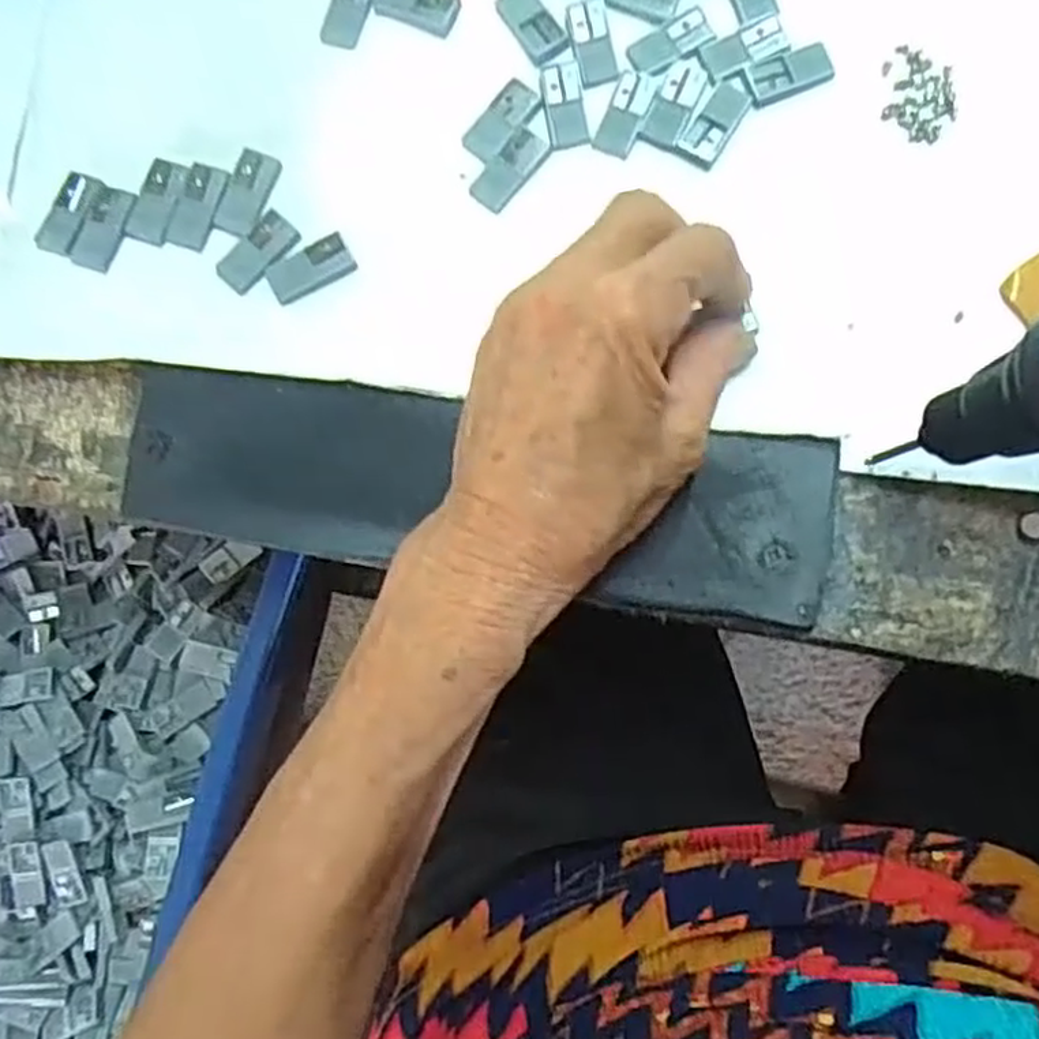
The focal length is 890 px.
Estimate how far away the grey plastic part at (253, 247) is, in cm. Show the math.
Endpoints: (287, 221), (227, 285)
True span ≈ 2.9 cm
Span in the image = √((287 - 227)² + (285 - 221)²) = 88 px
Distance = focal length × true span / span in the image = 890 × 2.9 / 88 = 29.3 cm
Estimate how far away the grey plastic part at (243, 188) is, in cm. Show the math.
Endpoints: (264, 154), (228, 234)
True span ≈ 2.9 cm
Span in the image = √((264 - 228)² + (234 - 154)²) = 88 px
Distance = focal length × true span / span in the image = 890 × 2.9 / 88 = 29.3 cm
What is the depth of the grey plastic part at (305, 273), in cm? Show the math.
Endpoints: (271, 289), (348, 250)
True span ≈ 2.8 cm
Span in the image = √((348 - 271)² + (289 - 250)²) = 86 px
Distance = focal length × true span / span in the image = 890 × 2.8 / 86 = 29.0 cm
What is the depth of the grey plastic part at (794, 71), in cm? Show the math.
Endpoints: (748, 90), (829, 57)
True span ≈ 2.9 cm
Span in the image = √((829 - 748)² + (90 - 57)²) = 87 px
Distance = focal length × true span / span in the image = 890 × 2.9 / 87 = 29.7 cm
